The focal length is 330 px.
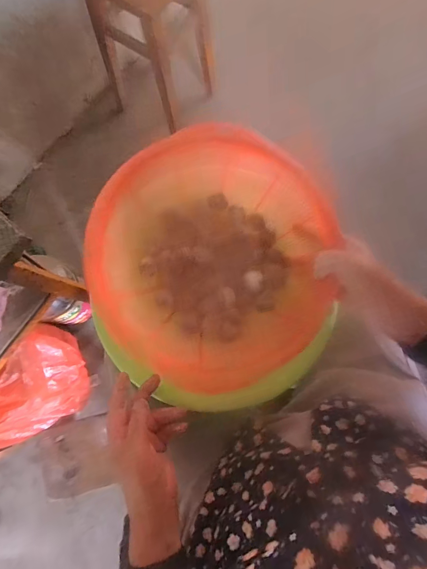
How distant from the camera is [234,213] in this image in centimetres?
45.3

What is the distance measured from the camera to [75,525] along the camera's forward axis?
916 millimetres

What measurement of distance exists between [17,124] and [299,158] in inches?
38.86

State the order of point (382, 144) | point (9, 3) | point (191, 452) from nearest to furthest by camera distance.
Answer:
1. point (191, 452)
2. point (9, 3)
3. point (382, 144)

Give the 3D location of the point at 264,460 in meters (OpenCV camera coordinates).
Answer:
(0.057, 0.198, 0.374)

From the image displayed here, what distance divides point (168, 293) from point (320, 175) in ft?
3.507

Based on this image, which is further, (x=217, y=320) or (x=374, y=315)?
(x=217, y=320)

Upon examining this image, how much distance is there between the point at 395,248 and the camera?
1.220 m

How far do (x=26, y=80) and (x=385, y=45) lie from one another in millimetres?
1075

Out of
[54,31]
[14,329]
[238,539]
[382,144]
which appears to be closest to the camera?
[238,539]

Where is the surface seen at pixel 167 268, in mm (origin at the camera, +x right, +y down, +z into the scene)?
(-60, -21, 432)

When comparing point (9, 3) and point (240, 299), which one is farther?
point (9, 3)

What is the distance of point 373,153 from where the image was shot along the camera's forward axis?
1.151 meters

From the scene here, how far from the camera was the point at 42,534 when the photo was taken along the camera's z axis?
908 mm

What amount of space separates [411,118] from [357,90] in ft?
0.673

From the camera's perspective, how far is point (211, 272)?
0.441m

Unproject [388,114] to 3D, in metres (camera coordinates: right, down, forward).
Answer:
(0.573, -0.559, 1.090)

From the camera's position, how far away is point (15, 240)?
0.312 metres

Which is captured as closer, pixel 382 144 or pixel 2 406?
pixel 2 406

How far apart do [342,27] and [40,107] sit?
1.023 metres

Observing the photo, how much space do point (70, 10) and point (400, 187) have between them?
113.3 centimetres

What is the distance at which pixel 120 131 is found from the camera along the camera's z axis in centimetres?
113.9

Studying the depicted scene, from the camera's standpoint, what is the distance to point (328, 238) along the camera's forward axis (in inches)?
15.28
